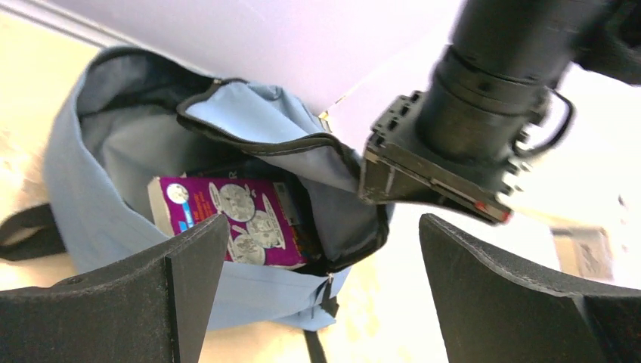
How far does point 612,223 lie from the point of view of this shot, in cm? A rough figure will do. About 16 centimetres.
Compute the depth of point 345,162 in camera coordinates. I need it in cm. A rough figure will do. 27 centimetres.
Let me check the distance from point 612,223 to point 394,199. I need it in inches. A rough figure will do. About 5 inches, straight-line.
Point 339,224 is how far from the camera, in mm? I'd estimate 361 millimetres.
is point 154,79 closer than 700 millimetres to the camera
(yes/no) Yes.
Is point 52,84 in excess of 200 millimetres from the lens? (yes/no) Yes.
